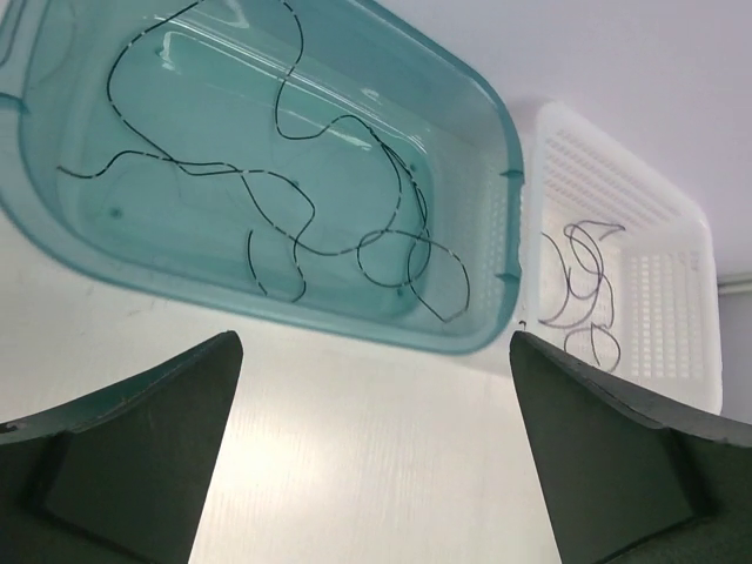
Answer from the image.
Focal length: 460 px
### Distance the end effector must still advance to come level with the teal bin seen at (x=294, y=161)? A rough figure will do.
About 24 cm, forward only.

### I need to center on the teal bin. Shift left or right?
For the teal bin, it's left.

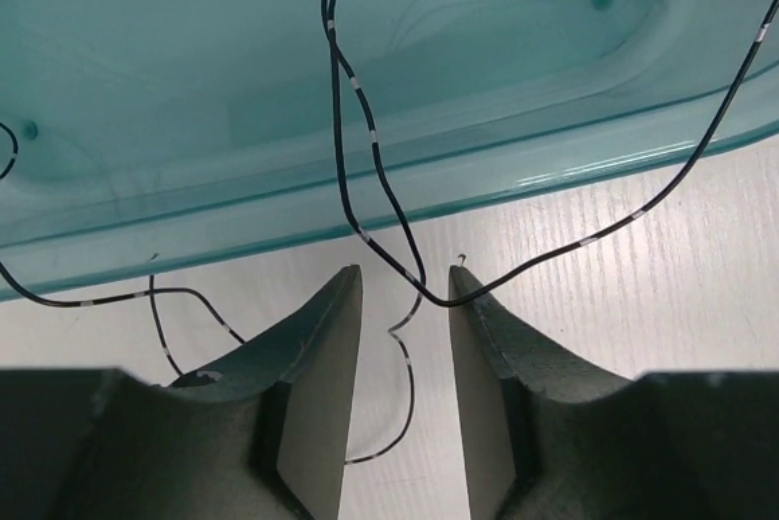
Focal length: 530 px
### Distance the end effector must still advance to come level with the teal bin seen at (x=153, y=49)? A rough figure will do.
About 11 cm, forward only.

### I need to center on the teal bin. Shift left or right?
For the teal bin, it's left.

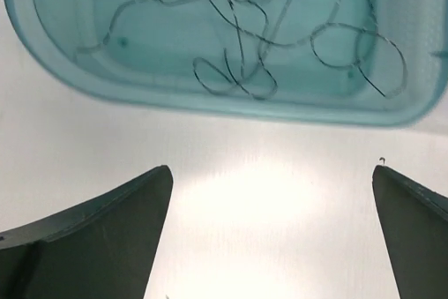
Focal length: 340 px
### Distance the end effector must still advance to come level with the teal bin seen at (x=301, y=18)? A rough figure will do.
About 25 cm, forward only.

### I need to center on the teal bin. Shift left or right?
For the teal bin, it's right.

